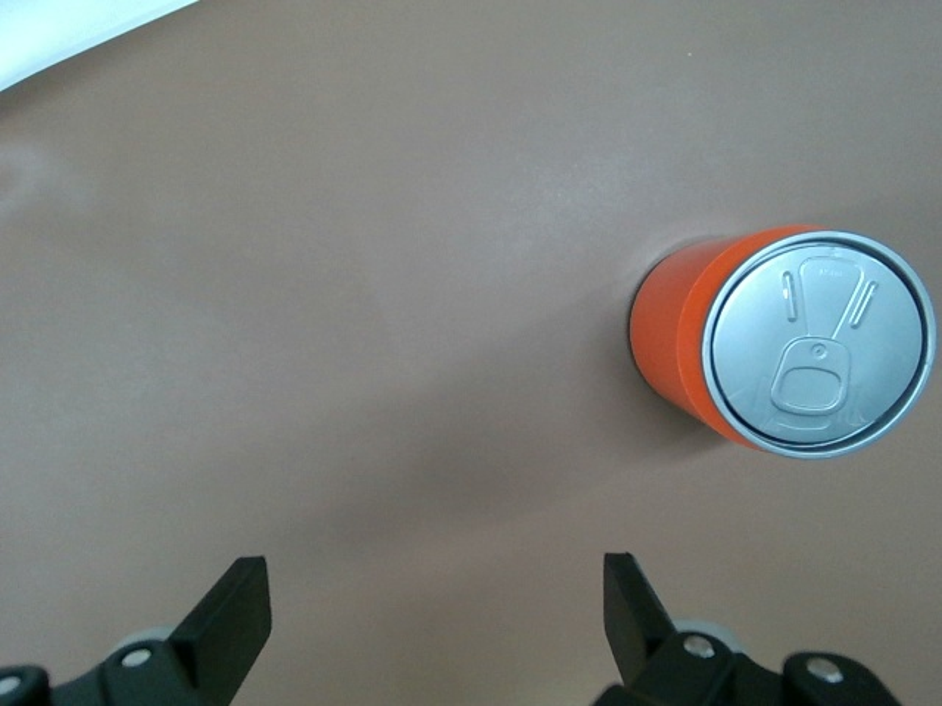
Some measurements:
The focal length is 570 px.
[INFO] the grey pull-tab lid horizontal offset from tool tip: 10.2 inches to the right
[INFO] the grey pull-tab lid along-axis offset from fingertips: 9.6 inches
[INFO] vertical error from the gripper axis to the grey pull-tab lid, wrist view: 1.6 inches up
